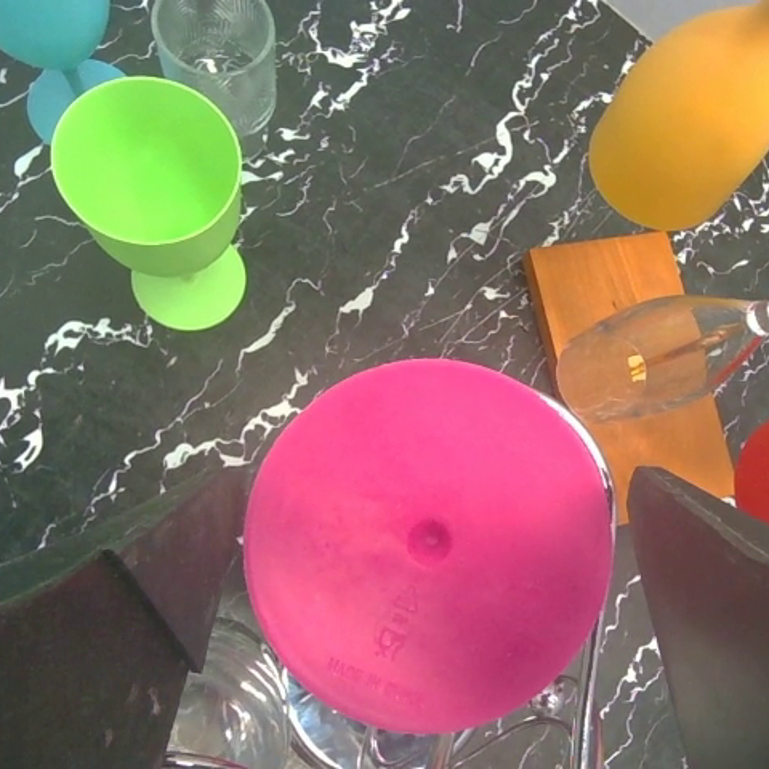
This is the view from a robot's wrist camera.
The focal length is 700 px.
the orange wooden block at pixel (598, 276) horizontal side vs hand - right
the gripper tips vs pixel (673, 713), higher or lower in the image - higher
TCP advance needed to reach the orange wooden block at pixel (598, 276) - 323mm
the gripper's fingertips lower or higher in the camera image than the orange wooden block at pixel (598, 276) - lower
